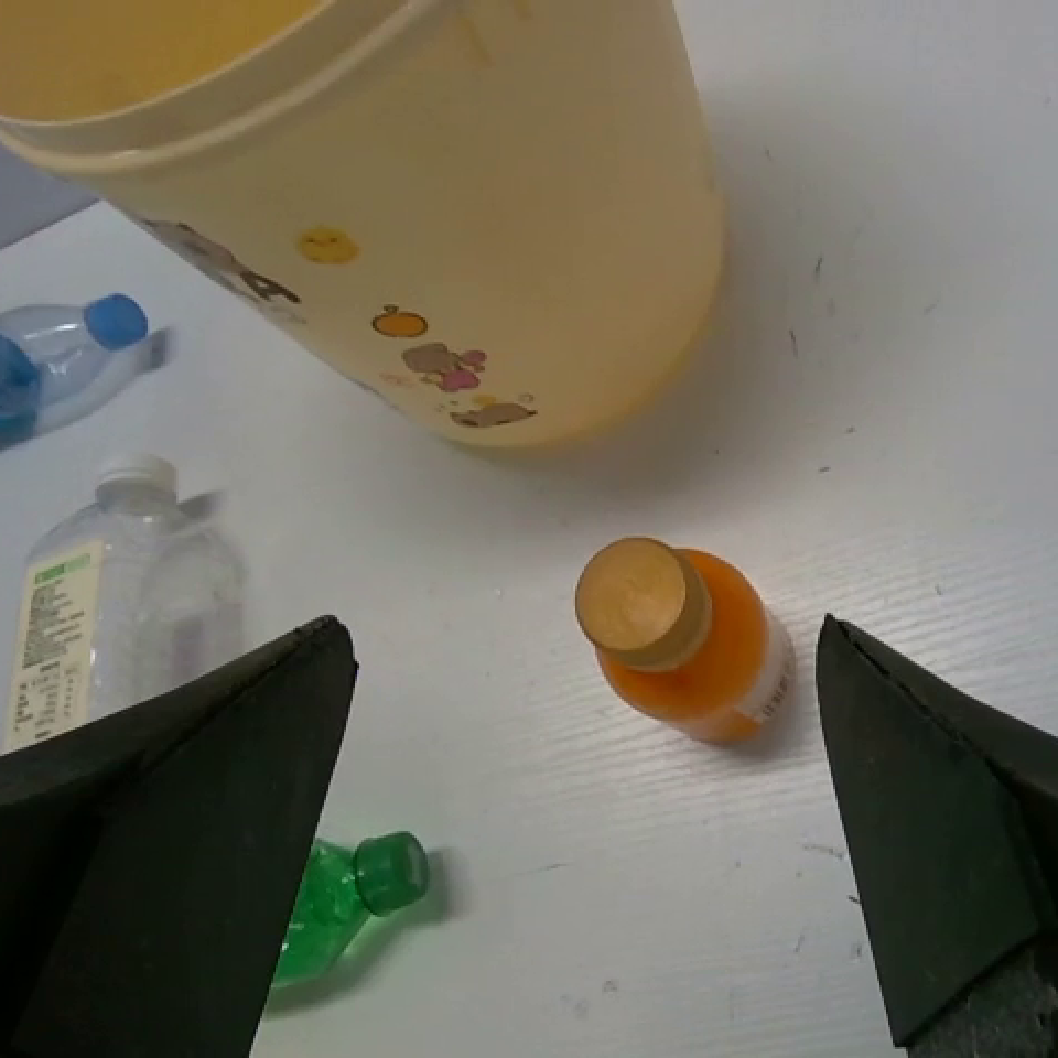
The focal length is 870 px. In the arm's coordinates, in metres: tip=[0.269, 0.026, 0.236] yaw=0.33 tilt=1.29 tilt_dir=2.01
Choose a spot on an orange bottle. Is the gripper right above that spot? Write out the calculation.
Orange bottle: at (691, 644)
Going straight down, the gripper lands at: (804, 782)
Error right in the picture ≈ -0.016 m
Error up in the picture ≈ 0.032 m
Picture right, in the arm's axes = (cos(yaw), sin(yaw)) = (cos(0.33), sin(0.33)) = (0.946, 0.324)
Picture up, in the arm's axes = (-sin(yaw), cos(yaw)) = (-0.324, 0.946)
Move = error right × picture right + error up × picture up = -0.016 × (0.946, 0.324) + 0.032 × (-0.324, 0.946) = (-0.026, 0.025) m
Target = tip + move = (0.269, 0.026) + (-0.026, 0.025) = (0.243, 0.051) m
Distance to move = √((-0.026)² + 0.025²) = 0.036 m
Lined up (within 0.02 m)? 0.036 ≥ 0.02, so no
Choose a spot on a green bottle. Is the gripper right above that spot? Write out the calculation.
Green bottle: at (378, 880)
Going straight down, the gripper lands at: (804, 782)
Error right in the picture ≈ -0.170 m
Error up in the picture ≈ -0.038 m
Picture right, in the arm's axes = (cos(yaw), sin(yaw)) = (cos(0.33), sin(0.33)) = (0.946, 0.324)
Picture up, in the arm's axes = (-sin(yaw), cos(yaw)) = (-0.324, 0.946)
Move = error right × picture right + error up × picture up = -0.170 × (0.946, 0.324) + (-0.038) × (-0.324, 0.946) = (-0.149, -0.091) m
Target = tip + move = (0.269, 0.026) + (-0.149, -0.091) = (0.120, -0.065) m
Distance to move = √((-0.149)² + (-0.091)²) = 0.175 m
Lined up (within 0.02 m)? 0.175 ≥ 0.02, so no
